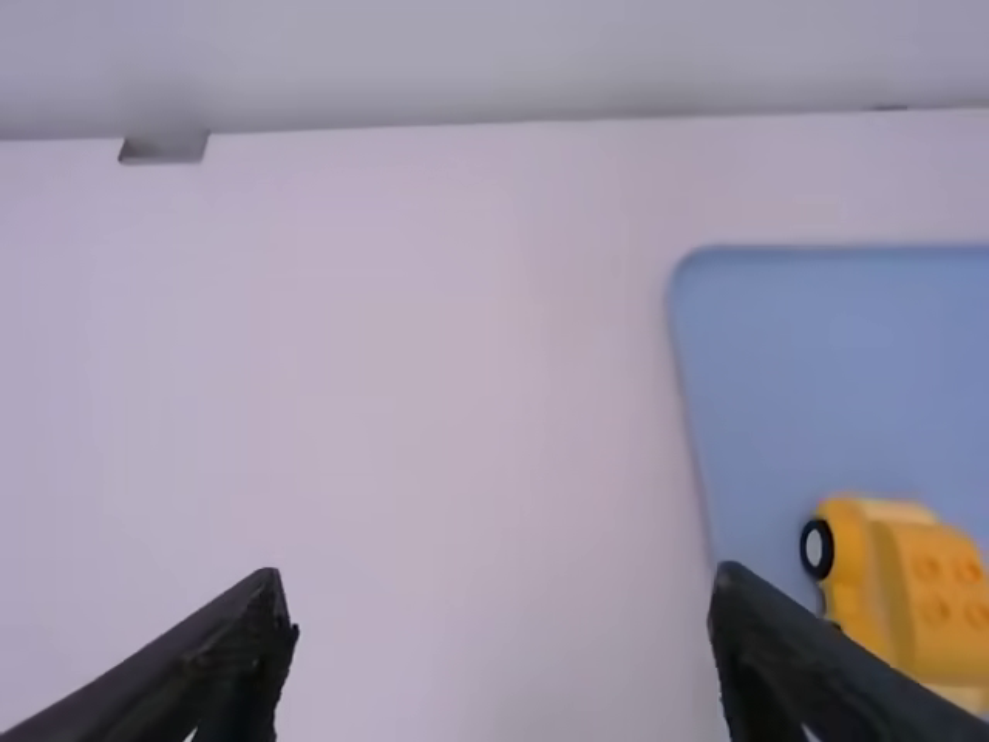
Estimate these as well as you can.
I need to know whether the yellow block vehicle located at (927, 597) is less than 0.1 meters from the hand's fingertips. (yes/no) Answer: No
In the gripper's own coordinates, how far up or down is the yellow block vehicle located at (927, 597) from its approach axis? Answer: 0.109 meters down
